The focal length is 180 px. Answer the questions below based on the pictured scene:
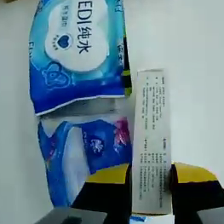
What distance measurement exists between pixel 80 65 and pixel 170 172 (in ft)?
0.43

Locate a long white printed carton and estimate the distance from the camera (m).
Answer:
(152, 140), 0.123 m

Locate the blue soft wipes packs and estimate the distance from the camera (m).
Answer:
[78, 42], 0.184 m

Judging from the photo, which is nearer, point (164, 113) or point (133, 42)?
point (164, 113)

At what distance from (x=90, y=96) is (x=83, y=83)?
1.5 centimetres

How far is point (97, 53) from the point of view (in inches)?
7.21

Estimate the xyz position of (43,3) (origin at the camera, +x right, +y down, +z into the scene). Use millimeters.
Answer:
(-95, -131, 188)

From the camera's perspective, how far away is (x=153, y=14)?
0.754 ft

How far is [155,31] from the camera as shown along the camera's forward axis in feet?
0.74

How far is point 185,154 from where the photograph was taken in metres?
0.20

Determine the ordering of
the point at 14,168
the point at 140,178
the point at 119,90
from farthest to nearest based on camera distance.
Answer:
the point at 14,168 > the point at 119,90 > the point at 140,178

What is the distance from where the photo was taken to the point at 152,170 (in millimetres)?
114

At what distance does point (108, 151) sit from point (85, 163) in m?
0.02

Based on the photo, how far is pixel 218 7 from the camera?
8.98 inches

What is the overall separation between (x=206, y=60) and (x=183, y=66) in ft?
0.13

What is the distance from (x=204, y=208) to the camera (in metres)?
0.06

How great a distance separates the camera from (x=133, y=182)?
11.3cm

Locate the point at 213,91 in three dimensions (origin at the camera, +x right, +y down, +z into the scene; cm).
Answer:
(13.4, -2.5, 21.1)

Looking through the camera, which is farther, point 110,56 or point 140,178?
point 110,56
